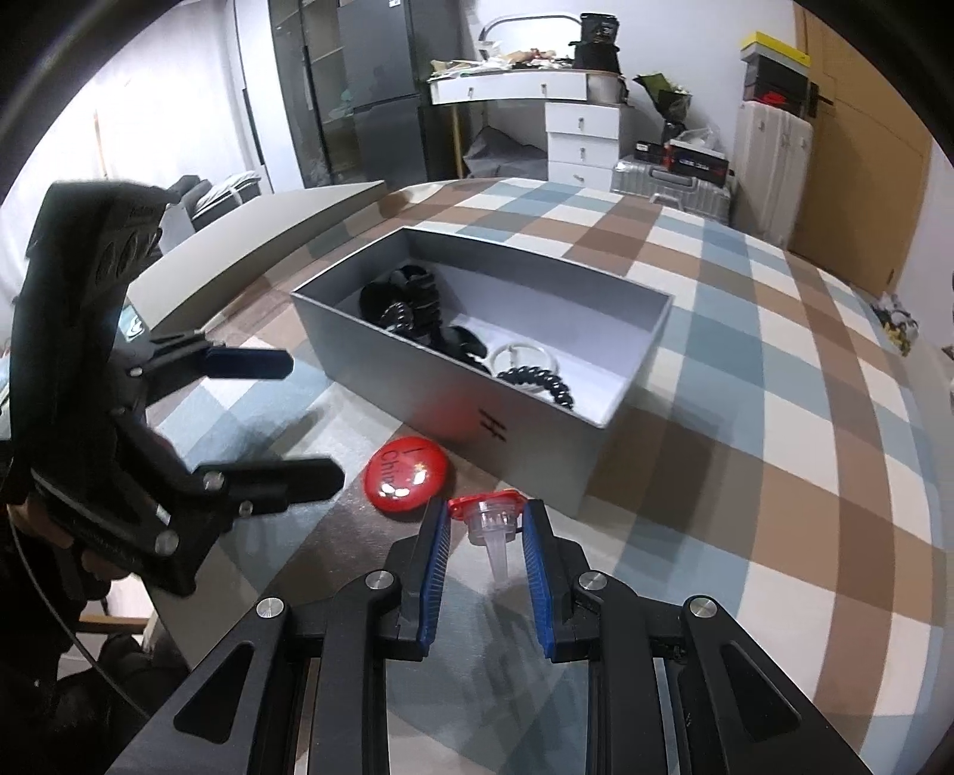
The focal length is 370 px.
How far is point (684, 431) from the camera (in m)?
0.180
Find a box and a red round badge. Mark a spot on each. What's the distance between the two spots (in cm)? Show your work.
Box: pixel (601, 324), depth ≈ 19.1 cm
Red round badge: pixel (405, 472), depth ≈ 16.5 cm
Gap in the image plane ≈ 12.6 cm
Depth gap = 19.1 - 16.5 = 2.6 cm
Total distance = sqrt(gap in the image plane^2 + depth gap^2) = sqrt(12.6^2 + 2.6^2) = 12.9 cm
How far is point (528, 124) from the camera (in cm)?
163.8
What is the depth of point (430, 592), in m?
0.078
